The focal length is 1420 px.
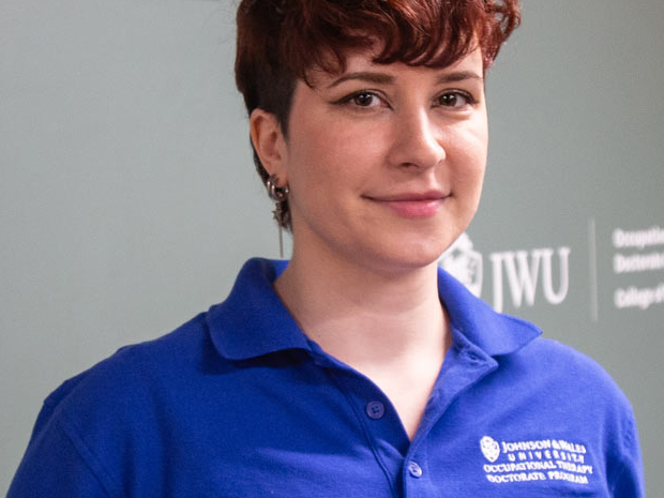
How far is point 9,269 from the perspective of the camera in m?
2.06

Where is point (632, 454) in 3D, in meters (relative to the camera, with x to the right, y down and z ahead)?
(0.27, 0.19, 1.32)

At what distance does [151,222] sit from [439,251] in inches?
43.8

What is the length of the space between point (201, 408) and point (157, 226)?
1131mm

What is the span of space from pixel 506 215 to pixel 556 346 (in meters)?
1.37

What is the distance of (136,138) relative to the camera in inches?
86.9

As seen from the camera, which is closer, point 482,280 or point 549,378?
point 549,378

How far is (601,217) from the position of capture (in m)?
2.87

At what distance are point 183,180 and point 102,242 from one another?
18cm

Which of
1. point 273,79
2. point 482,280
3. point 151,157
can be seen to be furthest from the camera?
point 482,280

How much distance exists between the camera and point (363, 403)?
3.83 ft

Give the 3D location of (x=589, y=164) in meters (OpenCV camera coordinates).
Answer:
(0.50, -0.16, 2.87)

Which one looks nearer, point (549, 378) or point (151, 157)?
point (549, 378)

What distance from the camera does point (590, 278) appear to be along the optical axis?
112 inches

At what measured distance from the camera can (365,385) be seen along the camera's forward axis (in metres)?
1.16

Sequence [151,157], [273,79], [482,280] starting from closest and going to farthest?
[273,79] → [151,157] → [482,280]

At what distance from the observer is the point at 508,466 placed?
1.17 m

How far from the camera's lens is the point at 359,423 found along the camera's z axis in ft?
3.78

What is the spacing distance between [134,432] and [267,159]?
0.28 metres

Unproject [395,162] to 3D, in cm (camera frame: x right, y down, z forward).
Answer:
(5, -7, 115)

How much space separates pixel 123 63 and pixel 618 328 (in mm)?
1212

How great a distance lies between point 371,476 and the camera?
1120 mm
